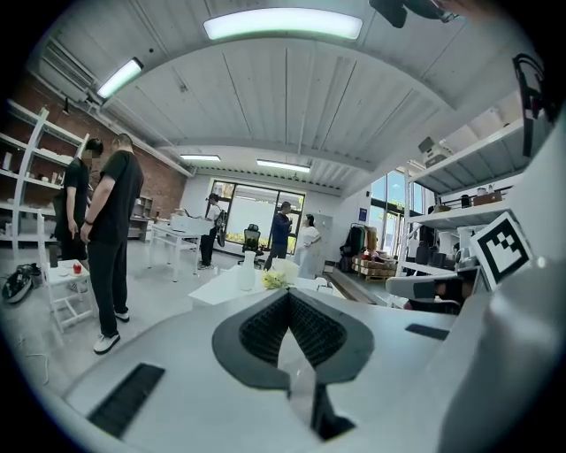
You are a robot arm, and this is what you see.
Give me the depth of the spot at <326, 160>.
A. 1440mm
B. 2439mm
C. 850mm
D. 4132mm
B
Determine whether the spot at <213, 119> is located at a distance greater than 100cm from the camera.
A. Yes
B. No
A
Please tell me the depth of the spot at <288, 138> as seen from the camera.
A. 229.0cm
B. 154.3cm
A
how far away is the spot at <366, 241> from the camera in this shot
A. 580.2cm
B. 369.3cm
B
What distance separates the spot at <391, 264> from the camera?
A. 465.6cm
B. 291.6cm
B
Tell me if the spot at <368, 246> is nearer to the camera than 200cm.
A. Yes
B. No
B
